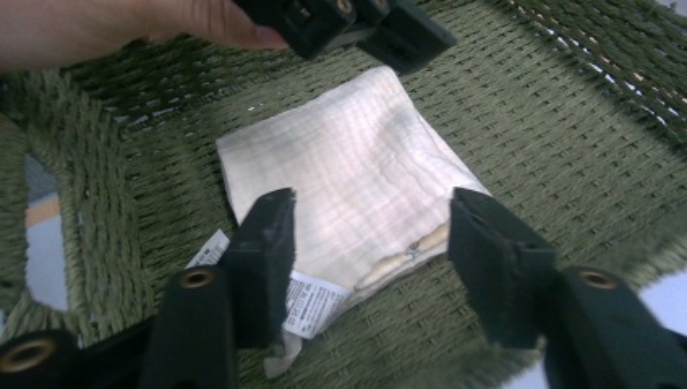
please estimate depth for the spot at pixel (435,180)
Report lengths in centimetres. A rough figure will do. around 21 centimetres
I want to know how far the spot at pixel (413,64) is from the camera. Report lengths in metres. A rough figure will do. around 0.15 metres
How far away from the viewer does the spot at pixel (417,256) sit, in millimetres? around 198 millimetres
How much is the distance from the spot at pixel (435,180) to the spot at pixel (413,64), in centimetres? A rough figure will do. around 8 centimetres
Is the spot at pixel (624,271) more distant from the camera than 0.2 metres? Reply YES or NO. NO
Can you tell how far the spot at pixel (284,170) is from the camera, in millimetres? around 231 millimetres
